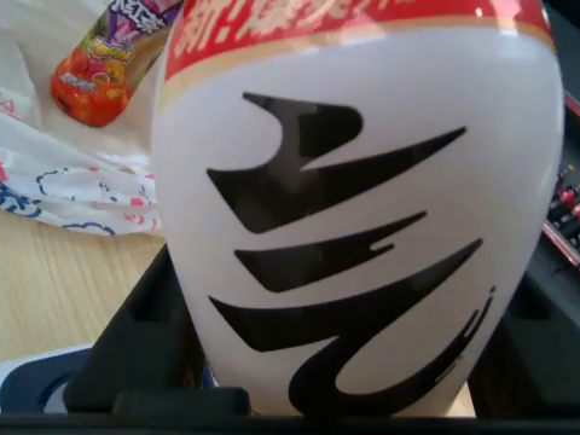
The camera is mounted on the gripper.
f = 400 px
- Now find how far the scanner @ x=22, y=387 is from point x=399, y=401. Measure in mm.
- roughly 140 mm
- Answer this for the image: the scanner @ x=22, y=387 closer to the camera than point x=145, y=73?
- yes
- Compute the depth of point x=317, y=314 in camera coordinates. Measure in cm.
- roughly 6.2 cm
